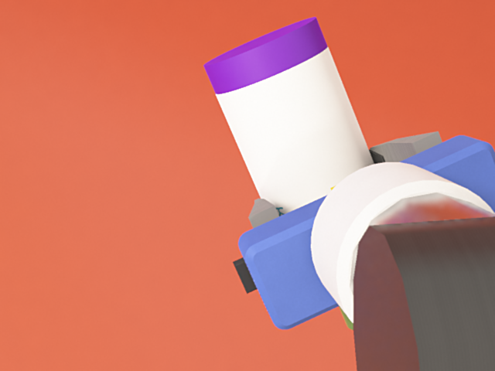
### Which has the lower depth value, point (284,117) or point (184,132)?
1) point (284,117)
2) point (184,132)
1

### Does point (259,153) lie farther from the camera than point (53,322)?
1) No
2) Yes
1

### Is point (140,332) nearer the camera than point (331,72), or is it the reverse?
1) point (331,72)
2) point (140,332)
1

